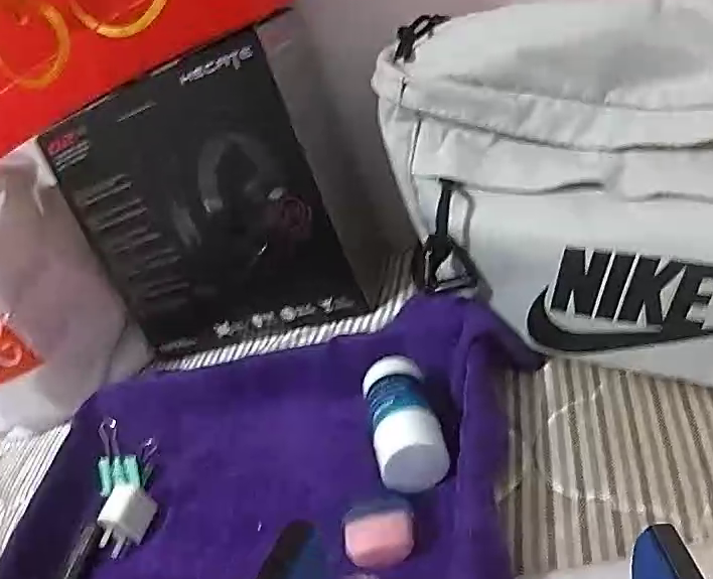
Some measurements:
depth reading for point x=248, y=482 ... 36.9 cm
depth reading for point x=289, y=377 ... 41.1 cm
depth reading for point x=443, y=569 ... 26.6 cm
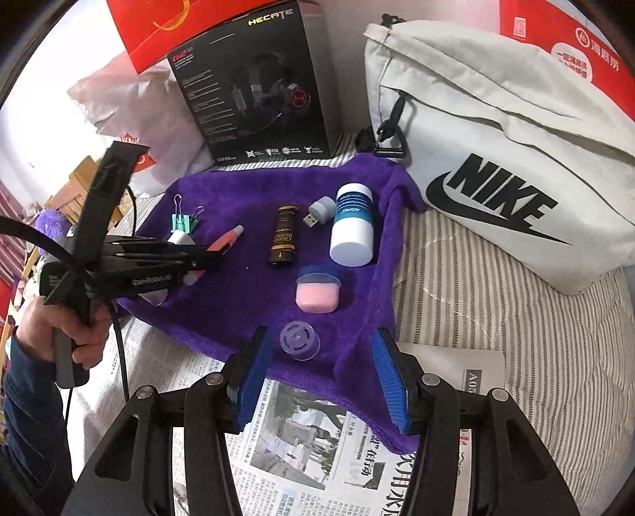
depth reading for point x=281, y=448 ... 14.4 cm
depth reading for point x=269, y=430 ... 15.3 cm
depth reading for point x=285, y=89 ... 24.0 cm
